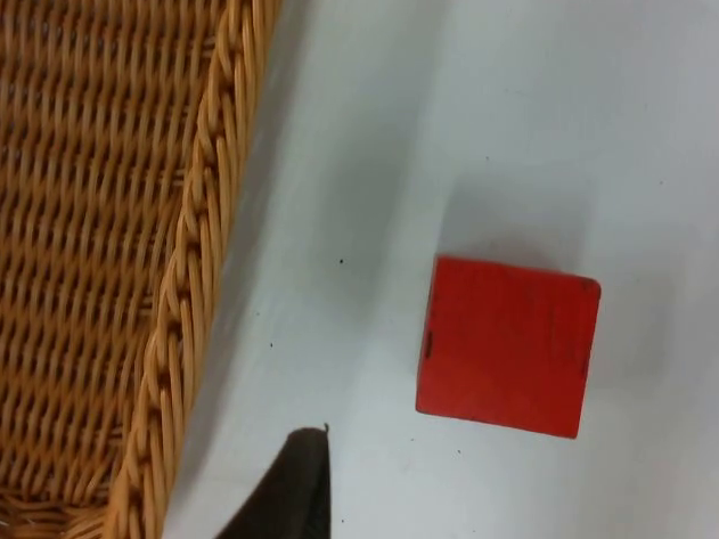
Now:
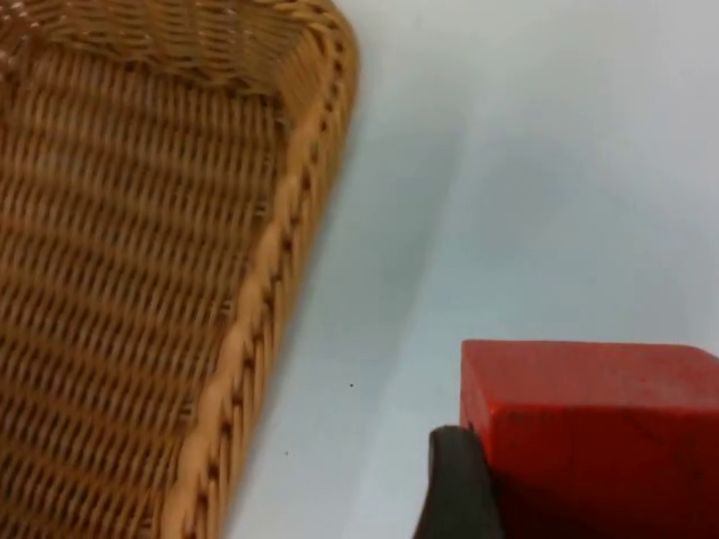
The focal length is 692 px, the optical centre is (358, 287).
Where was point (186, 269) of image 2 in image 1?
[126, 134]
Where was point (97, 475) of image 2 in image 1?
[58, 383]
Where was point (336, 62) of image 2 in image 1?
out of view
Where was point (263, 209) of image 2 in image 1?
[212, 48]
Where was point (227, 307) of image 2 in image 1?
[182, 177]
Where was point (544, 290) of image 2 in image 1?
[576, 122]
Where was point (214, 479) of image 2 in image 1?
[169, 387]
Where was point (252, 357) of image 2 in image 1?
[197, 237]
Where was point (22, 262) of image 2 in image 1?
out of view
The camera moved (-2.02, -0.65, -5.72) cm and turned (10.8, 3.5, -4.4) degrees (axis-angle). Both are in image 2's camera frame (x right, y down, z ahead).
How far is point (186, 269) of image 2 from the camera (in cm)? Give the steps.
Same point in image 1: (126, 134)
Lens distortion: small
With the camera's turn undone = (126, 134) rotated by (-10.8, -3.5, 4.4) degrees = (92, 246)
Shift in x = 92 − 186 = -94 px
Pixels from centre = 92 − 358 = -266 px
Depth = (focal length × move right − pixels from centre × move ahead) / shift = (692 × (-2.02) − (-266) × (-5.72)) / (-94) = (-1397.84 − 1521.52) / (-94) = -2919.36 / (-94) = 31.1 cm
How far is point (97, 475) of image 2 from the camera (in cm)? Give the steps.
Same point in image 1: (58, 383)
Lens distortion: small
With the camera's turn undone = (58, 383) rotated by (-10.8, -3.5, 4.4) degrees = (-20, 499)
Shift in x = -20 − 97 = -117 px
Pixels from centre = -20 − 358 = -378 px
Depth = (focal length × move right − pixels from centre × move ahead) / shift = (692 × (-2.02) − (-378) × (-5.72)) / (-117) = (-1397.84 − 2162.16) / (-117) = -3560 / (-117) = 30.4 cm
